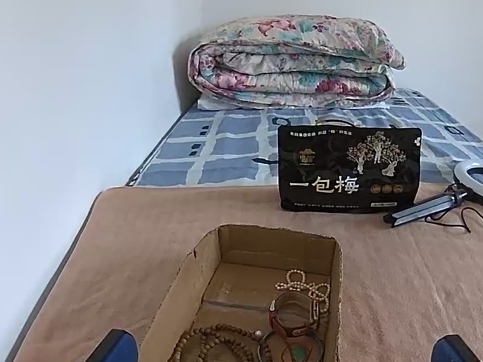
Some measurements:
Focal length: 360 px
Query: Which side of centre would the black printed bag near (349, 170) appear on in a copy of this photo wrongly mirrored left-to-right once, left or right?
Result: left
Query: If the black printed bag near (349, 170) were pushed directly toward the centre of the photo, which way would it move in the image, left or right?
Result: left
